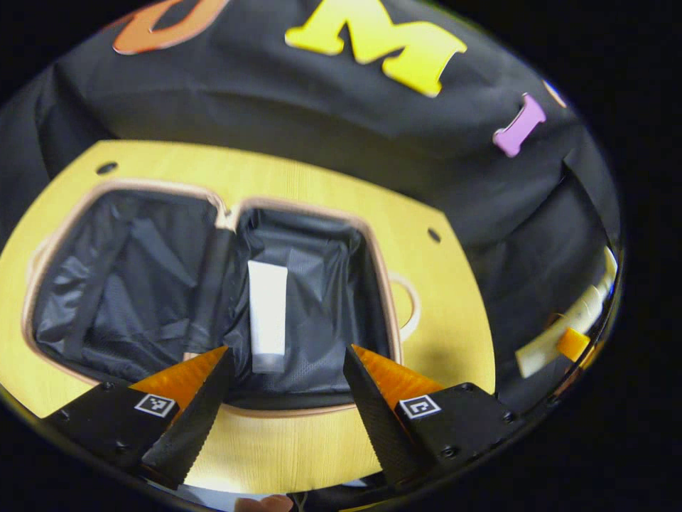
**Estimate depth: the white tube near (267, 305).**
25.9 centimeters

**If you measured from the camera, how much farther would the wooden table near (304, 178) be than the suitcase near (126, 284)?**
31.8 centimeters

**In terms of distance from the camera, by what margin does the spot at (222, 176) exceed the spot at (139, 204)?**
15.8 centimeters

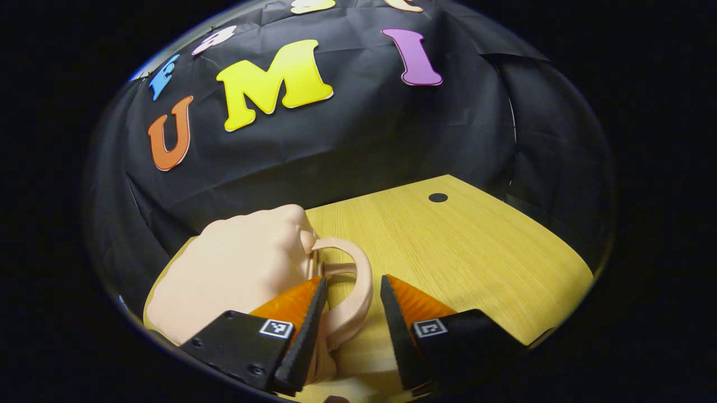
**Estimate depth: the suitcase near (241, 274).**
12.3 centimeters

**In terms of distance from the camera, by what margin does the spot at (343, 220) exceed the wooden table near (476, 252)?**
18.7 centimeters

